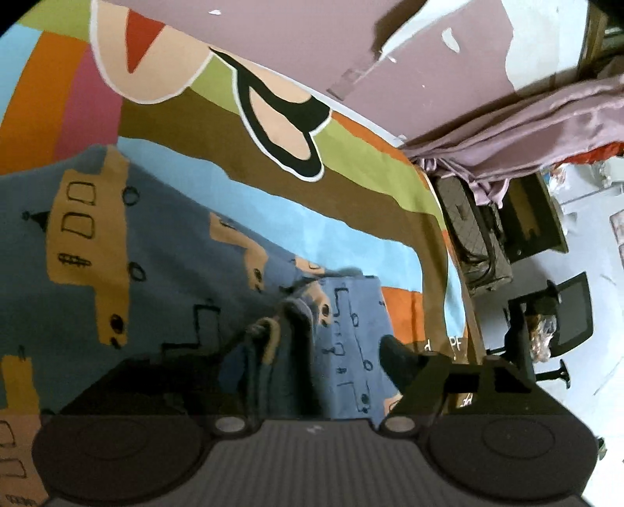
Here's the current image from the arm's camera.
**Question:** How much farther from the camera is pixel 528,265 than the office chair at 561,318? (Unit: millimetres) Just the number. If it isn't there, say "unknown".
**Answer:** 426

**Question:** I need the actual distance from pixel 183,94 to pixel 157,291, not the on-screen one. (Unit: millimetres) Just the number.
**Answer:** 141

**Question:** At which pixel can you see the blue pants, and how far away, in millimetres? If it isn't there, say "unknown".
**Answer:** 129,281, 113 millimeters

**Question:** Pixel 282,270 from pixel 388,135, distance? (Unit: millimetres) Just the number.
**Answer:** 502

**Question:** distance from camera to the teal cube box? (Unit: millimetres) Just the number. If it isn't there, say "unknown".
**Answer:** unknown

